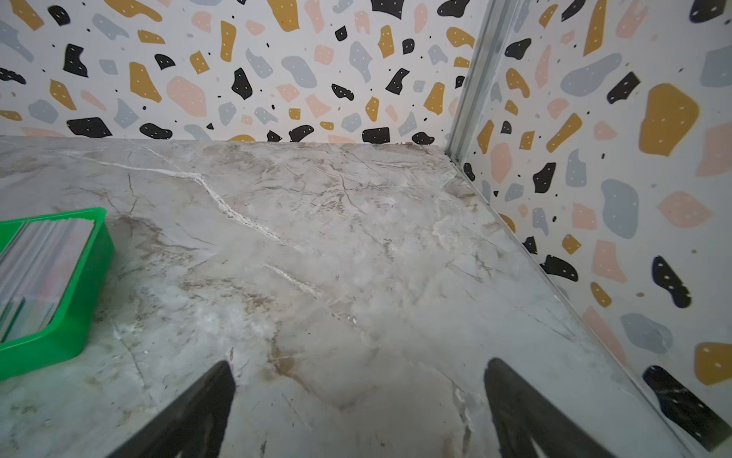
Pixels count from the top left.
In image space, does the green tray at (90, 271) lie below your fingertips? no
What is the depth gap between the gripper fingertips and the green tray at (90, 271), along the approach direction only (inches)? 4.3
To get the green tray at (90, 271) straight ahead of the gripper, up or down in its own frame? down
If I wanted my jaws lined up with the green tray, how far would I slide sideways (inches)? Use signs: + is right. -8.4
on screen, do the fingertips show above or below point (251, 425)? above
